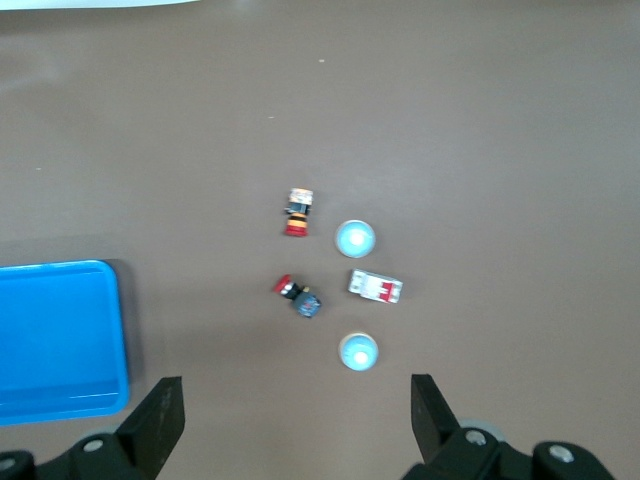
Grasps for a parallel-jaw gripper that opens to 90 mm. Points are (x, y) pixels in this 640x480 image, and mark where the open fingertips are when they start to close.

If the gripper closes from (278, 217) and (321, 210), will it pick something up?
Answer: Yes

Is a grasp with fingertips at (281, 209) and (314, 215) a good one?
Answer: Yes

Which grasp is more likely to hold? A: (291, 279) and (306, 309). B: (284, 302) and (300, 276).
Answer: B

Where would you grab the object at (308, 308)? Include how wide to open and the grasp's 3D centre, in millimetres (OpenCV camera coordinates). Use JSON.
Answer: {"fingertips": [[288, 307], [309, 281]], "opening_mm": 57, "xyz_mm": [-40, 91, 663]}

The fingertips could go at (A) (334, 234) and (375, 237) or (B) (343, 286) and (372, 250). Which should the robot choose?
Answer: A

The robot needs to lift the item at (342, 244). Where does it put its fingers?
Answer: [[345, 260], [364, 216]]

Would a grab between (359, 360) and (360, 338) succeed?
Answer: No

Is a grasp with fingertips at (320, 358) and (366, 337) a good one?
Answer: No

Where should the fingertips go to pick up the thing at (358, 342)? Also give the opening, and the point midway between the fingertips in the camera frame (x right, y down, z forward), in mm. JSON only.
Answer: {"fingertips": [[335, 357], [380, 342]], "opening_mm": 81, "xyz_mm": [62, 186, 667]}

